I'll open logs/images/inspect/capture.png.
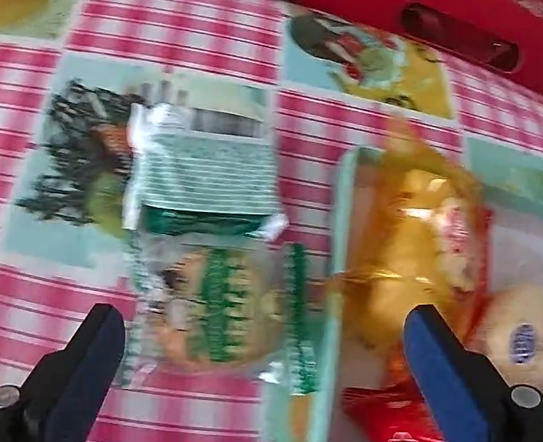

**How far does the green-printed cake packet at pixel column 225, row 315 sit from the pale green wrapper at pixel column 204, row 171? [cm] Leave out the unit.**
6.0

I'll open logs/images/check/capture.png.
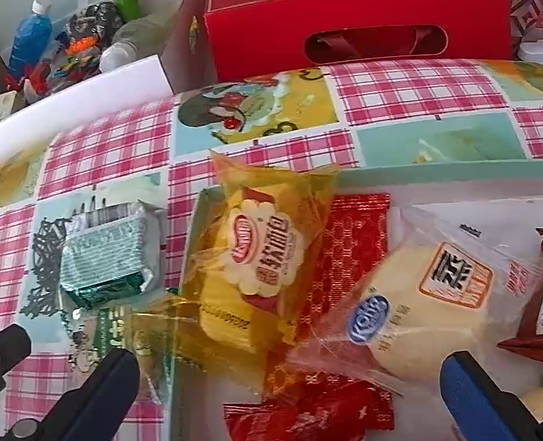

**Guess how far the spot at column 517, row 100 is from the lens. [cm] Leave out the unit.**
21.7

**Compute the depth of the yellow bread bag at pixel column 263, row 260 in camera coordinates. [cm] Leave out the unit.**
13.5

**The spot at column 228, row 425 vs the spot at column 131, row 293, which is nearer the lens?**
spot at column 228, row 425

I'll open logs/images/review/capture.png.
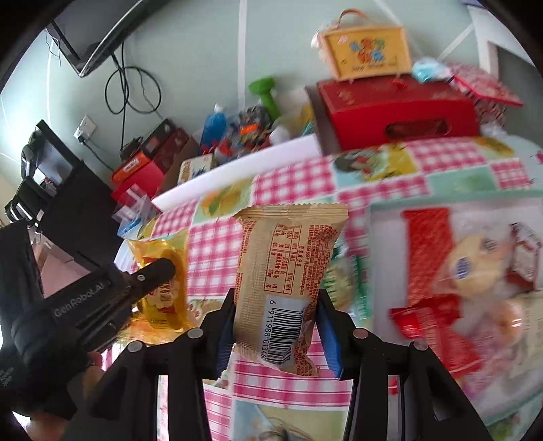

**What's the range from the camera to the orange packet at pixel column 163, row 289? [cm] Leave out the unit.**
14.8

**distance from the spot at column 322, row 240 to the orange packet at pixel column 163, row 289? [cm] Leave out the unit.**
12.9

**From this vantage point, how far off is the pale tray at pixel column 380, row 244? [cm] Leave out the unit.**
20.3

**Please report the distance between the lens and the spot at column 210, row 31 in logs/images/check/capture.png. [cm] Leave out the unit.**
31.7

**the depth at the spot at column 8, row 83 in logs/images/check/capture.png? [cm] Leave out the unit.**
43.4

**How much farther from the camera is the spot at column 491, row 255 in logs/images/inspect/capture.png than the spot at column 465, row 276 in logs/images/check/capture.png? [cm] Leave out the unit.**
10.7

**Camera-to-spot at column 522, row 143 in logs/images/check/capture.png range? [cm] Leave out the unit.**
20.4

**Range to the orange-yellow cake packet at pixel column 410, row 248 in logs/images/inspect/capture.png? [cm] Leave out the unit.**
15.9

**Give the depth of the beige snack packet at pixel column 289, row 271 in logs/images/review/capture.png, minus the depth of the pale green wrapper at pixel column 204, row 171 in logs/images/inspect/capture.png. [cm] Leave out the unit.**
-8.1

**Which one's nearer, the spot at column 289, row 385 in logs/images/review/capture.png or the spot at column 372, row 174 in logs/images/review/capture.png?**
spot at column 289, row 385 in logs/images/review/capture.png

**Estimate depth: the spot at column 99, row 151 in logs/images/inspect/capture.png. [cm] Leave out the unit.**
19.6

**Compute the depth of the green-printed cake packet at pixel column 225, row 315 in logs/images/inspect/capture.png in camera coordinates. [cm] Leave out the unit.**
16.1

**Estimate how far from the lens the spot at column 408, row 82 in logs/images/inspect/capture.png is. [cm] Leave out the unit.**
26.3

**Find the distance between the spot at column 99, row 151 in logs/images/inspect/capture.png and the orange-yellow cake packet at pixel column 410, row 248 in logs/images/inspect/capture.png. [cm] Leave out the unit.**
14.9

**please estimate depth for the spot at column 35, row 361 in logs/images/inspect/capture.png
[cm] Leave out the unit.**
15.0

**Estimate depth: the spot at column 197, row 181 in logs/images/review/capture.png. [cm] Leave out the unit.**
39.4

